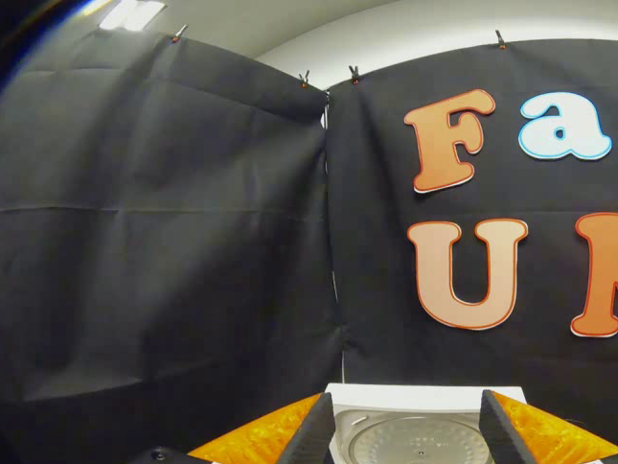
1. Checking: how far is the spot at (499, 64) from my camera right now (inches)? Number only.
26.5
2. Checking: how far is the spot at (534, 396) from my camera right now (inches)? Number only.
19.2
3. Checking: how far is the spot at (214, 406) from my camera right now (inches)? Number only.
24.4
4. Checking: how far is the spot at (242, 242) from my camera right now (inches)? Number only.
31.5
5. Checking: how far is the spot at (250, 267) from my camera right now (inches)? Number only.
31.5
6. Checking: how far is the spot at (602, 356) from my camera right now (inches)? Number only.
14.9
